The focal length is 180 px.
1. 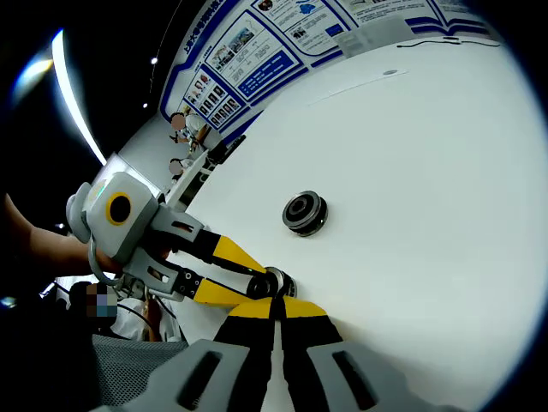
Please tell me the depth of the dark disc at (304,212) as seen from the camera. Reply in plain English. From where the picture was taken, the dark disc at (304,212) is about 15.9 centimeters away.
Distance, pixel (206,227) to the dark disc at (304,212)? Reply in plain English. As the crow flies, pixel (206,227) to the dark disc at (304,212) is 26.6 centimeters.
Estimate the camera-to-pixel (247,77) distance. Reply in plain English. The distance between the lens and pixel (247,77) is 201.2 centimeters.
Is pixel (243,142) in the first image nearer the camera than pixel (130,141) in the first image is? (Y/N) Y
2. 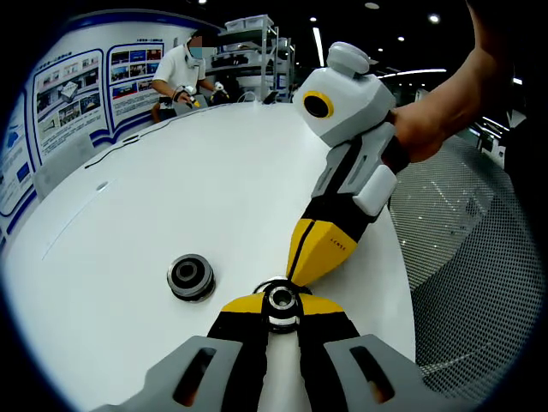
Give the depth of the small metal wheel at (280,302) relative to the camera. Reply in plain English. The distance between the lens and the small metal wheel at (280,302) is 12.8 centimeters.
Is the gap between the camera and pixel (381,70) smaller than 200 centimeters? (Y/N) N
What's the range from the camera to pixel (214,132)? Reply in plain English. The distance between the lens and pixel (214,132) is 54.5 centimeters.
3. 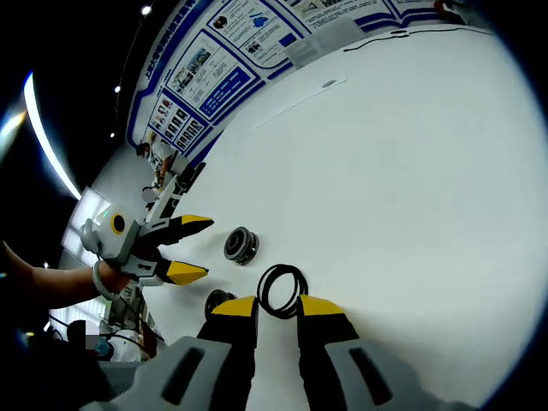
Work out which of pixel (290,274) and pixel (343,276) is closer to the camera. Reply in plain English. Between pixel (290,274) and pixel (343,276), the one closer to the camera is pixel (343,276).
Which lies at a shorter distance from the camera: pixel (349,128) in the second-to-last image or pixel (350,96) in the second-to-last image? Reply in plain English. In the comparison between pixel (349,128) in the second-to-last image and pixel (350,96) in the second-to-last image, the closer to the camera is pixel (350,96) in the second-to-last image.
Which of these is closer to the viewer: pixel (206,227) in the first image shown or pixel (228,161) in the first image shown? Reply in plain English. Of pixel (206,227) in the first image shown and pixel (228,161) in the first image shown, nearest the camera position is pixel (206,227) in the first image shown.
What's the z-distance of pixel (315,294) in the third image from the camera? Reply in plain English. The z-distance from the camera to pixel (315,294) in the third image is 12.6 centimeters.
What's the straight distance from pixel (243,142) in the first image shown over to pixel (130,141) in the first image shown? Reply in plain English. The straight-line distance between pixel (243,142) in the first image shown and pixel (130,141) in the first image shown is 456.1 centimeters.
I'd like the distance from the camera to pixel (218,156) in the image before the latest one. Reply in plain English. Looking through the camera, pixel (218,156) in the image before the latest one is about 37.0 centimeters away.
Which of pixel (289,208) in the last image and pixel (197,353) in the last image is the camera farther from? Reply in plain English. As for pixel (289,208) in the last image and pixel (197,353) in the last image, the farther away is pixel (289,208) in the last image.
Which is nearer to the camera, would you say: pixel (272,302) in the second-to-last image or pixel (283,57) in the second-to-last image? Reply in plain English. Between pixel (283,57) in the second-to-last image and pixel (272,302) in the second-to-last image, the nearer to the camera turns out to be pixel (272,302) in the second-to-last image.
